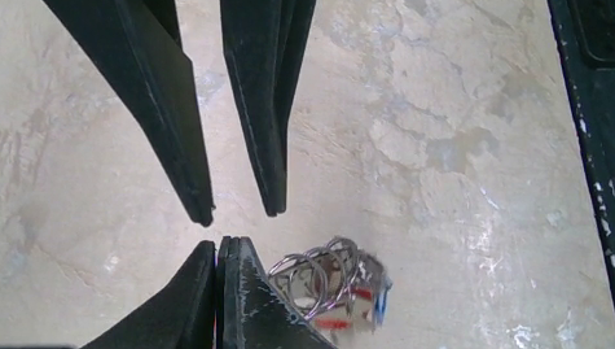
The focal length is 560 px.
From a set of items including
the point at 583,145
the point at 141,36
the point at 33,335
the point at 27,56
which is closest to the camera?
the point at 141,36

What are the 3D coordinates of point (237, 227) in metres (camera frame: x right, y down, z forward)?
(-0.044, 0.033, 0.346)

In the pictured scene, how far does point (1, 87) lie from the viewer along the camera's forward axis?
390mm

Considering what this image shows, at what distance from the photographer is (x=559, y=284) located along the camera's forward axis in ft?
1.095

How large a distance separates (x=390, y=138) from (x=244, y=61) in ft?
0.811

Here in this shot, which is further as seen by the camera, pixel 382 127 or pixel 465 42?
pixel 465 42

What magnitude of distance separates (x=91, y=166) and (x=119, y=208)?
3.8 centimetres

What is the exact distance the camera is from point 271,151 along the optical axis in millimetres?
153

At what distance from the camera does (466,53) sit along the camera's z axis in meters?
0.404

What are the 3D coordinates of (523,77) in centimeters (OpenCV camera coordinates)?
(14.8, -6.7, 39.5)

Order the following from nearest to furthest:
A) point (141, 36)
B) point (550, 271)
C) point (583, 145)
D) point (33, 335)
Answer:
point (141, 36) → point (33, 335) → point (550, 271) → point (583, 145)

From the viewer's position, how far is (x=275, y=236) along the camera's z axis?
34.4 cm

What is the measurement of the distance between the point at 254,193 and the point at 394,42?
15.4 centimetres

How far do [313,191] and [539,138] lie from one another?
15.1cm

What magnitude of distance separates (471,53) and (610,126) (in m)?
0.100

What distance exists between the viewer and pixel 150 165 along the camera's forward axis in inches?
14.31

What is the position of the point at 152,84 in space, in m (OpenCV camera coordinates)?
(-0.040, -0.023, 0.141)

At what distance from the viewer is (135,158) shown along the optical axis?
36.5 cm

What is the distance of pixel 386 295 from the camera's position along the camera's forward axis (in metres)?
0.328

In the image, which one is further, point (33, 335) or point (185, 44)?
point (185, 44)

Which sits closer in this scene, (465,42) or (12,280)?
(12,280)

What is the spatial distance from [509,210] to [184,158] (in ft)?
0.831

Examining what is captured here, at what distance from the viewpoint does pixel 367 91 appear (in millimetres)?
389
